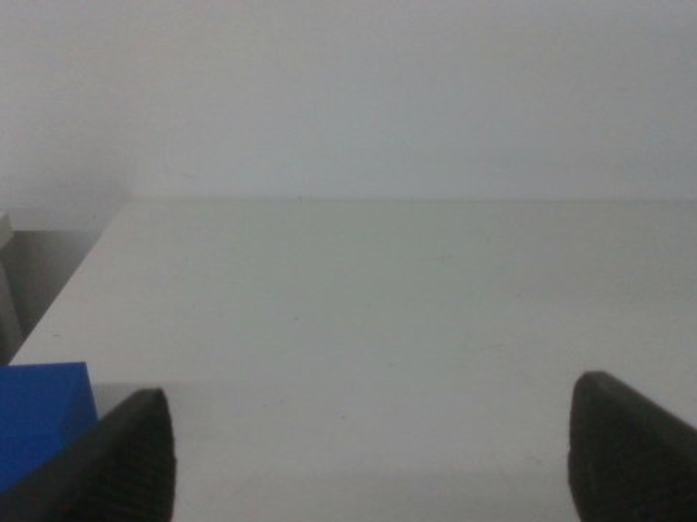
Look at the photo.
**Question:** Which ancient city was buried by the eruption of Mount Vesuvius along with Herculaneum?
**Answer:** Pompeii

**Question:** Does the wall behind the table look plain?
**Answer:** Yes, it's plain.

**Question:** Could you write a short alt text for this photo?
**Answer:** A mostly empty white tabletop seen between two dark gripper fingers, with a blue block at the lower left.

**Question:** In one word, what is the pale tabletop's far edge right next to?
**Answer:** Wall

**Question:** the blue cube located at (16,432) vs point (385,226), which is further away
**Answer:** It's point (385,226).

